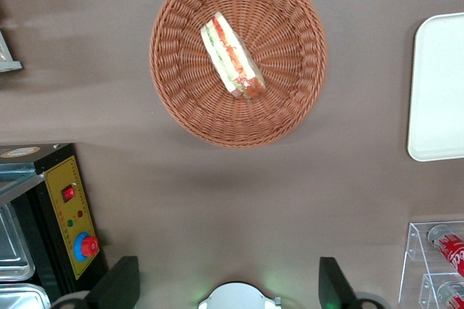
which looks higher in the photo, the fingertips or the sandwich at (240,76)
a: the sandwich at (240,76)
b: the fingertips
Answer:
a
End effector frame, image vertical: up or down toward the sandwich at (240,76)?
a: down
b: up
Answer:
b
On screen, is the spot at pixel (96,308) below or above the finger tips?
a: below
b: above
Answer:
a
